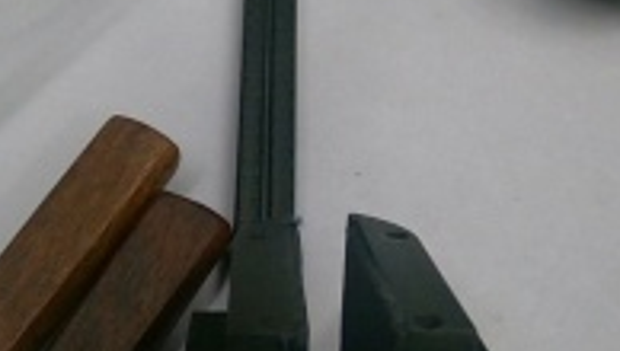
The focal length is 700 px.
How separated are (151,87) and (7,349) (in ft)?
0.220

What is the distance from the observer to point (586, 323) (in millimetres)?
136

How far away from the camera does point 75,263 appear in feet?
0.391

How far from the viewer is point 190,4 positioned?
0.168 metres

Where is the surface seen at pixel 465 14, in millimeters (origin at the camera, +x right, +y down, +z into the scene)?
(37, -39, 176)

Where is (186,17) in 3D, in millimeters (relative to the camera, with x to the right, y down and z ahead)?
(-29, -37, 166)

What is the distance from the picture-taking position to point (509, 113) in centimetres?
16.1

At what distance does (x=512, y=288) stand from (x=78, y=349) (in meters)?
0.083

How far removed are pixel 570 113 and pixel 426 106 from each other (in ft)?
0.108

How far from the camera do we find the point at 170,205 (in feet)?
0.418

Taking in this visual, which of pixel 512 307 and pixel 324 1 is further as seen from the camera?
pixel 324 1

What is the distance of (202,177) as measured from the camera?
143mm

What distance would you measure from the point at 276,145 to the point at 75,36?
0.055 m

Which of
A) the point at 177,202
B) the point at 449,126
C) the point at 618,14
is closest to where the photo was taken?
the point at 177,202

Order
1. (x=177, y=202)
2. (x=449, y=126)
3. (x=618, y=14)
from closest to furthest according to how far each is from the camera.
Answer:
(x=177, y=202) → (x=449, y=126) → (x=618, y=14)

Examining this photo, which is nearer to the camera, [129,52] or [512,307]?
[512,307]

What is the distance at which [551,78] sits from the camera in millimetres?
168

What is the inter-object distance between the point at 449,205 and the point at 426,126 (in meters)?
0.020

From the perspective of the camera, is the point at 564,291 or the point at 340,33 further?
the point at 340,33

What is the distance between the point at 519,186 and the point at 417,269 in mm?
70

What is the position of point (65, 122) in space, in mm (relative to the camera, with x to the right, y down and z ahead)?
(-53, -11, 147)

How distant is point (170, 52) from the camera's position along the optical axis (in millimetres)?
160

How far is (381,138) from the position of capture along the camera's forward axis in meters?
0.154
